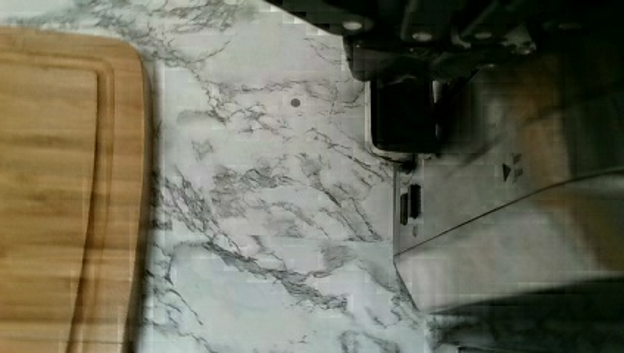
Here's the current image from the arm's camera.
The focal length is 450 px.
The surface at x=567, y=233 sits 4.6 inches from the camera.
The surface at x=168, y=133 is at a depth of 10.8 inches.
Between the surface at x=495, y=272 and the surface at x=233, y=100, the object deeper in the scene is the surface at x=233, y=100.
